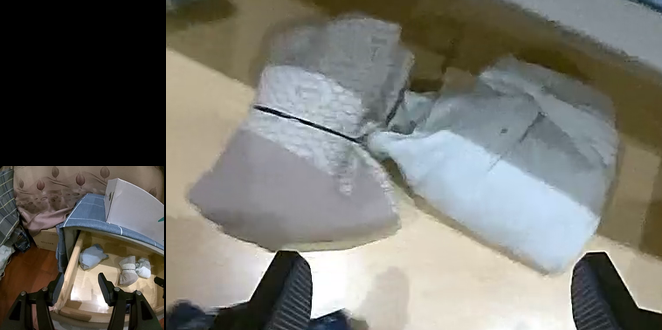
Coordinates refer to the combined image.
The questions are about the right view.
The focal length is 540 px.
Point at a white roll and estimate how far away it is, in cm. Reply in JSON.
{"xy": [513, 169], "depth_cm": 22.1}
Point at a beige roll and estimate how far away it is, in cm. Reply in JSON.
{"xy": [304, 169], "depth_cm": 20.5}
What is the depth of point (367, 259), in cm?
23.5
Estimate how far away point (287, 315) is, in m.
0.094
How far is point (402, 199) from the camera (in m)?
0.247
